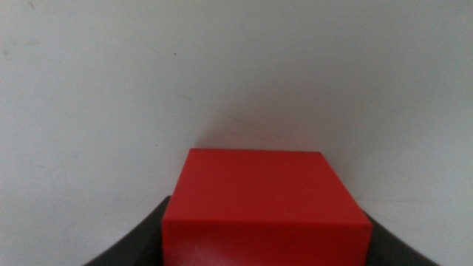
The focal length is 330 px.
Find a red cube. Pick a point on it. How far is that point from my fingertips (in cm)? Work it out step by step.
Where the fingertips would meet: at (252, 224), depth ≈ 11.9 cm
Red cube: at (263, 210), depth ≈ 8.4 cm
Forward = object depth - fingertip depth = 8.4 - 11.9 = -3.5 cm
Right of the fingertips ≈ 0.1 cm
Down from the fingertips ≈ -1.3 cm
Total distance = √(forward² + right² + down²) = √((-3.5)² + 0.1² + (-1.3)²) = 3.7 cm
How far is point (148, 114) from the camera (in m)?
0.12
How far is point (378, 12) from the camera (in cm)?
11.2
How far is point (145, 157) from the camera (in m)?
0.12
